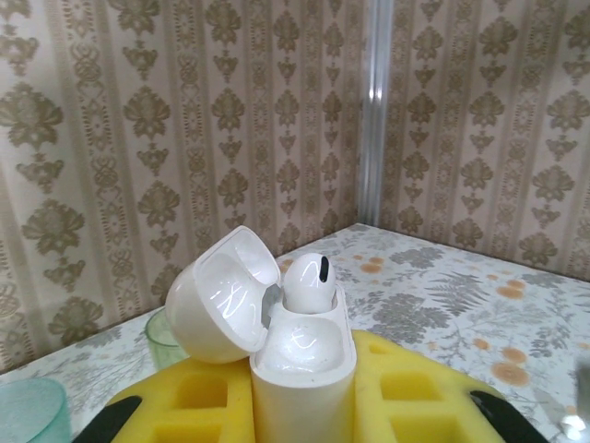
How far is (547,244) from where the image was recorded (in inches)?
28.25

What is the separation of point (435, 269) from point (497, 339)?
0.713ft

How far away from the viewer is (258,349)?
0.07 m

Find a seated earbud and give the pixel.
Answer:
(307, 281)

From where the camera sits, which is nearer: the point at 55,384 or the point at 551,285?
the point at 55,384

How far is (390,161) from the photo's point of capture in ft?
3.00

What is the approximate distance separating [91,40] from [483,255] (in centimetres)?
82.8

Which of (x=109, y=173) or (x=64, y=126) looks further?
(x=109, y=173)

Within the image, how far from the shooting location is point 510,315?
0.54 metres

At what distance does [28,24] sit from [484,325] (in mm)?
690

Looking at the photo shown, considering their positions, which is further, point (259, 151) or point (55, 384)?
point (259, 151)

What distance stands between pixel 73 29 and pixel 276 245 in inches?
19.46

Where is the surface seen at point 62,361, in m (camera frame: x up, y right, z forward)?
(-0.176, -0.298, 0.448)

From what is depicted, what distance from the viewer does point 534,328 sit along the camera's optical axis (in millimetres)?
512

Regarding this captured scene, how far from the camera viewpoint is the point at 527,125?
694mm

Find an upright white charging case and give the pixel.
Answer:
[304,369]

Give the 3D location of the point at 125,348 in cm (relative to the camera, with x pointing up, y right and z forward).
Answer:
(-16.7, -22.8, 47.1)

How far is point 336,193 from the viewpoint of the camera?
886 mm

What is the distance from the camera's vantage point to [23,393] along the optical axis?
0.934 ft
